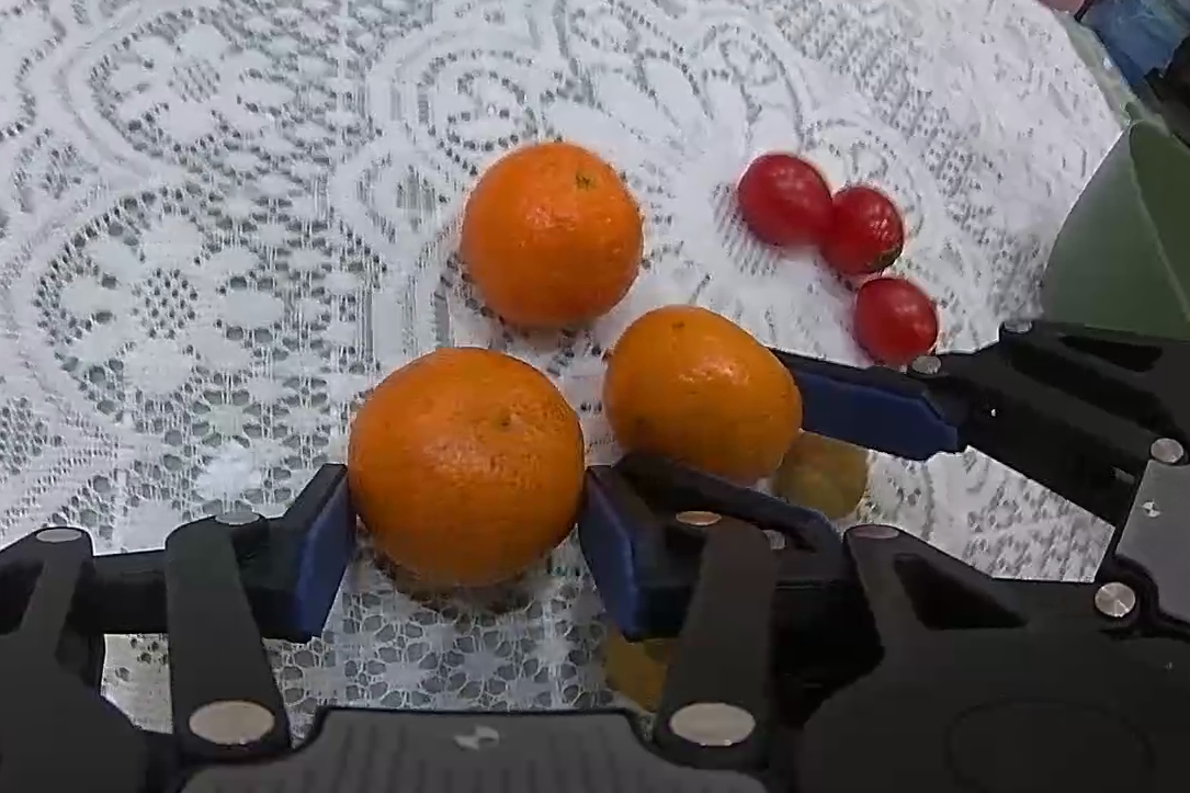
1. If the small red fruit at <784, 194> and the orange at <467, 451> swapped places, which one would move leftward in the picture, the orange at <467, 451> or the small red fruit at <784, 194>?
The small red fruit.
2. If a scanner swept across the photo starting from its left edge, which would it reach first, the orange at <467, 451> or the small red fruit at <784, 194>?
The orange.
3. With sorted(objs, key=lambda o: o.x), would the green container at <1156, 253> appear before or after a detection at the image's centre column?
After.
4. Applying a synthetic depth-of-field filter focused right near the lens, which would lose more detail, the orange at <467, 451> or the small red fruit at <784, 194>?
The small red fruit.
